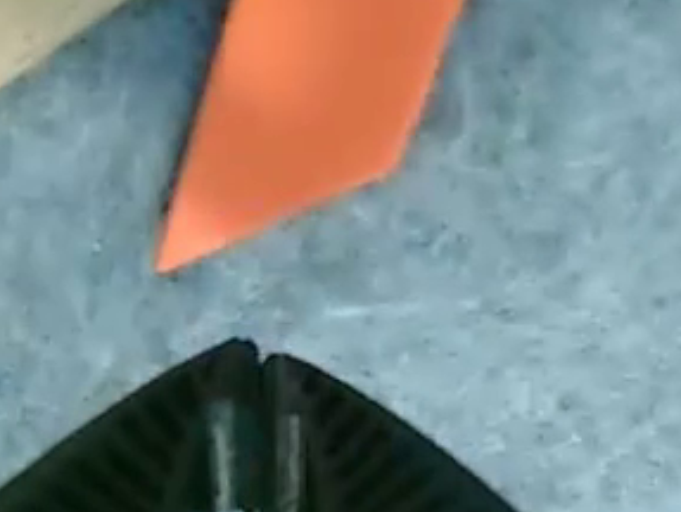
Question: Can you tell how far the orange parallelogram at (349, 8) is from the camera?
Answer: 12.1cm.

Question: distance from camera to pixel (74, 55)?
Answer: 13.3cm.

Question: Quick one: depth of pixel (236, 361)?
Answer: 11.6cm.

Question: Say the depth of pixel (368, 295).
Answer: 14.8cm.

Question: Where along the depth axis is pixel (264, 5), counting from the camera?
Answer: 12.1cm.

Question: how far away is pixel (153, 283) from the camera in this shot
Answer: 14.7cm.

